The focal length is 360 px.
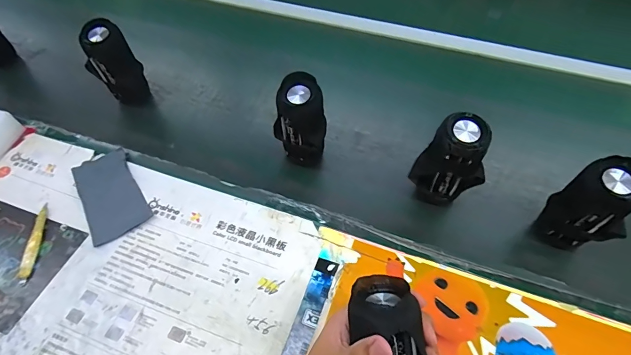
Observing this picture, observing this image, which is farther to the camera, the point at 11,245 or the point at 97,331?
the point at 11,245

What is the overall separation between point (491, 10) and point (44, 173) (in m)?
1.265

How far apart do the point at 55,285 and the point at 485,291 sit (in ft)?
1.845

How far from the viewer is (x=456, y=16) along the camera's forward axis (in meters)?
1.193

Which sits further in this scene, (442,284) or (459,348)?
(442,284)

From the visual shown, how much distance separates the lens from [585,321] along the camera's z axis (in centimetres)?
44.6

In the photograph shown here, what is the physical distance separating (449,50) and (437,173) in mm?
465

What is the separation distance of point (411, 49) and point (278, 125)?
500 millimetres

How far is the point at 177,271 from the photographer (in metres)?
0.490

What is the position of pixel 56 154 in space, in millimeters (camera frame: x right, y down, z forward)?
(-430, -39, 604)

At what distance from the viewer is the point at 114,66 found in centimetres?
63.1

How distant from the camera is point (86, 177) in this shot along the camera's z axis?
1.880 feet

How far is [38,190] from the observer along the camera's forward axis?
22.19 inches

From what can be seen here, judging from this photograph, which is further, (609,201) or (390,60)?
(390,60)

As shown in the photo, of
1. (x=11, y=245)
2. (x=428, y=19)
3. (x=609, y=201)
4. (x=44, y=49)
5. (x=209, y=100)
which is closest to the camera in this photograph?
(x=609, y=201)

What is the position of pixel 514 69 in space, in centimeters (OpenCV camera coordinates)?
(45.8, -24.9, 84.0)

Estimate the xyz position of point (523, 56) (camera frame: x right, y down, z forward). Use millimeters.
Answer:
(467, -272, 819)

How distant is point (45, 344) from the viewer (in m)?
0.436

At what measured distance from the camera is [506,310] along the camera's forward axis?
0.457m

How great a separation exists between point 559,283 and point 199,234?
19.35 inches

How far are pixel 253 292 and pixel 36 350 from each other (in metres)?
0.261

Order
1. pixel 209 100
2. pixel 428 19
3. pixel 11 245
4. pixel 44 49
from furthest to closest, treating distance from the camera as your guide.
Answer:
pixel 428 19, pixel 44 49, pixel 209 100, pixel 11 245

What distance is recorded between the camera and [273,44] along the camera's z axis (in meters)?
0.898
